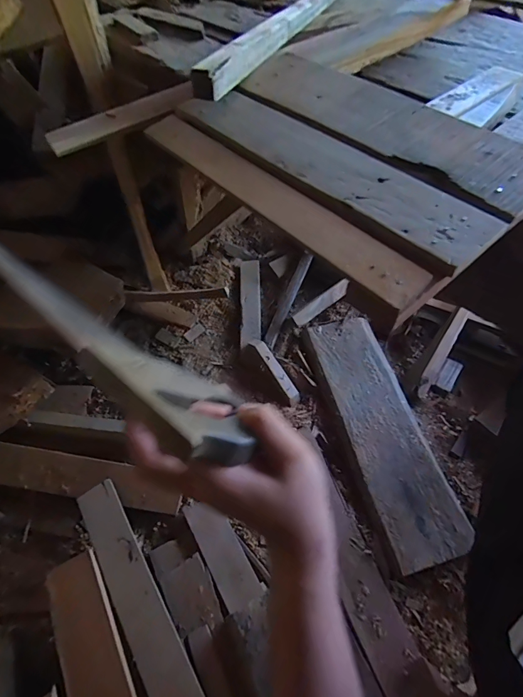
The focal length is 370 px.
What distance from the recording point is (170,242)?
1.27 meters

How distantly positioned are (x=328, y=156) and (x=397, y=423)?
756mm

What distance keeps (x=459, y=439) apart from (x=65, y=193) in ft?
4.35

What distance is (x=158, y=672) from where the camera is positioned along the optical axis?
712 mm

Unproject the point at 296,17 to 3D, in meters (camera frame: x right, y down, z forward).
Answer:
(0.066, -0.628, 0.704)

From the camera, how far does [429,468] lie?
0.94m

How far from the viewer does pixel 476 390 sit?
1083 mm

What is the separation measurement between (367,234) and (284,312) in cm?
81.4

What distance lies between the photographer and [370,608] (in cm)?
79.7

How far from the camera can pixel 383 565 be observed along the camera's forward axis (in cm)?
84.8

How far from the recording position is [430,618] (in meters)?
0.81

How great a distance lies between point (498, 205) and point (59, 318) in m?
0.46

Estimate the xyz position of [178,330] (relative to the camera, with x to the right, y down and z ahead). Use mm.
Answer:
(-268, -58, 1196)

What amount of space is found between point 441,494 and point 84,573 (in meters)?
0.83

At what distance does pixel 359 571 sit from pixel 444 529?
0.731ft

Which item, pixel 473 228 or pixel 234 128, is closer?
pixel 473 228

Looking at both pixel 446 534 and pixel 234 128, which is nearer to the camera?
pixel 234 128

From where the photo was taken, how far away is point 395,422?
1012 millimetres

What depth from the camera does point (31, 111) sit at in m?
1.00

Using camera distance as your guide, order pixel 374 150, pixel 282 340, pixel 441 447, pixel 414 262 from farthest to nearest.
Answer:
pixel 282 340 → pixel 441 447 → pixel 374 150 → pixel 414 262

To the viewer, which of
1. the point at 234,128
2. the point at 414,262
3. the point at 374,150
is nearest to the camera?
the point at 414,262

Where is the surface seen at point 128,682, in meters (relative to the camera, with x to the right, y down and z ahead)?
(-0.252, 0.630, 0.701)

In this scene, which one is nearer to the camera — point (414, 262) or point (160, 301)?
point (414, 262)
